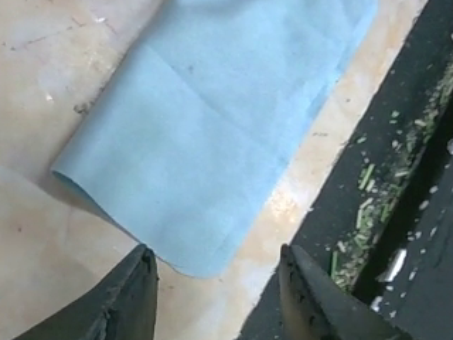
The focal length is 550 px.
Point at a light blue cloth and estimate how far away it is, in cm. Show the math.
Pixel: (184, 146)
Opposite edges: (155, 16), (310, 121)
Apparent span = √((310 − 155)² + (121 − 16)²) = 187 px
Actual span ≈ 6.7 cm
Depth = focal length × actual span ÷ apparent span = 550 × 6.7 ÷ 187 = 19.7 cm
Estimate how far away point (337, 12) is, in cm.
21.1
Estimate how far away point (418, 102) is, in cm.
24.7
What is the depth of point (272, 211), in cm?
19.6
